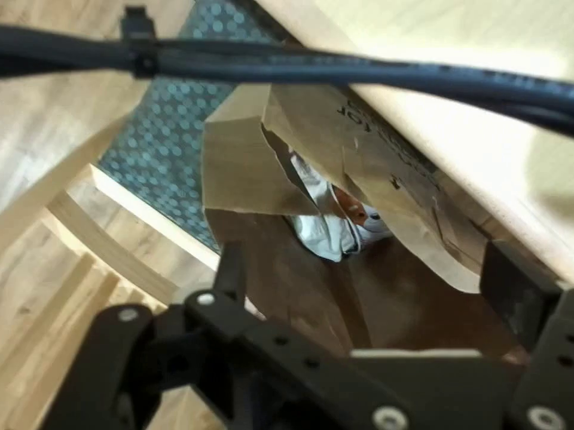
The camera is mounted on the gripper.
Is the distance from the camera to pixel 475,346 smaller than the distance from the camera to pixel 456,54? no
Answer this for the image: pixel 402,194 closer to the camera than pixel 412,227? no
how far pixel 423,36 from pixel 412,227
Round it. roughly 15cm
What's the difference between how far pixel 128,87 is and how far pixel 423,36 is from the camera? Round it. Estimated 75cm.
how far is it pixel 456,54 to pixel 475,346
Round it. Best guess: 25cm.
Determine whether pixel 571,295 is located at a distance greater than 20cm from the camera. no
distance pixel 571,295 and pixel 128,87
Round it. Straight line: 111cm.
